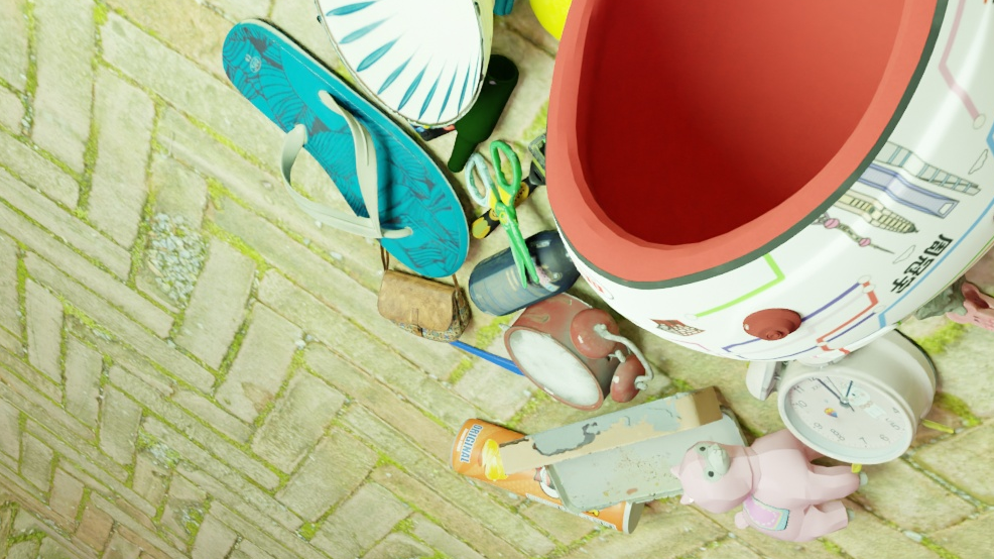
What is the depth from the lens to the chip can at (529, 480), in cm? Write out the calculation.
Edge pixels: (454, 439), (642, 509)
Actual size parallel to the image plane ≈ 22.0 cm
Size in the image = √((642 - 454)² + (509 - 439)²) = 201 px
Focal length ≈ 930 px
Depth = focal length × actual size / size in the image = 930 × 22.0 / 201 = 101.8 cm
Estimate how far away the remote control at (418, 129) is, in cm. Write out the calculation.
Edge pixels: (316, 16), (455, 131)
Actual size parallel to the image plane ≈ 14.8 cm
Size in the image = √((455 - 316)² + (131 - 16)²) = 180 px
Depth = focal length × actual size / size in the image = 930 × 14.8 / 180 = 76.5 cm
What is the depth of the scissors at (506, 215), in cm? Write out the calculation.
Edge pixels: (497, 140), (522, 287)
Actual size parallel to the image plane ≈ 12.6 cm
Size in the image = √((522 - 497)² + (287 - 140)²) = 149 px
Depth = focal length × actual size / size in the image = 930 × 12.6 / 149 = 78.6 cm
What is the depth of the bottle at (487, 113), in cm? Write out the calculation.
Edge pixels: (510, 59), (451, 172)
Actual size parallel to the image plane ≈ 10.2 cm
Size in the image = √((510 - 451)² + (172 - 59)²) = 127 px
Depth = focal length × actual size / size in the image = 930 × 10.2 / 127 = 74.7 cm
